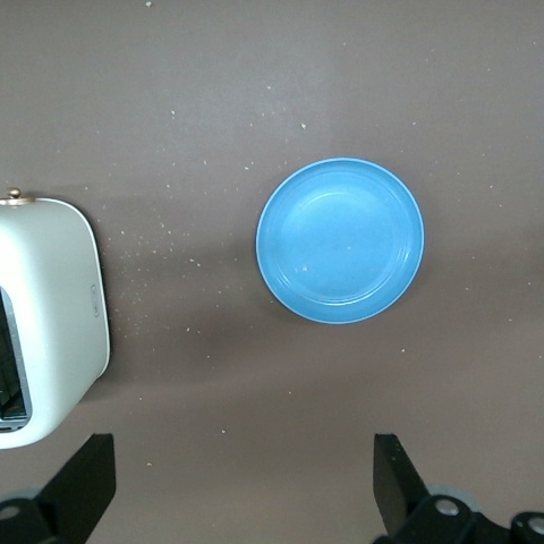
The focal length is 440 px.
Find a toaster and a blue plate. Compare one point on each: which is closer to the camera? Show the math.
Toaster: pixel (14, 260), depth ≈ 36.9 cm
Blue plate: pixel (341, 226), depth ≈ 52.9 cm
Compare the depths: 36.9 < 52.9
Answer: toaster
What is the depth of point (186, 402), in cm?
58.6
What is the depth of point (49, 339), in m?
0.39
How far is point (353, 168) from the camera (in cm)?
50.4
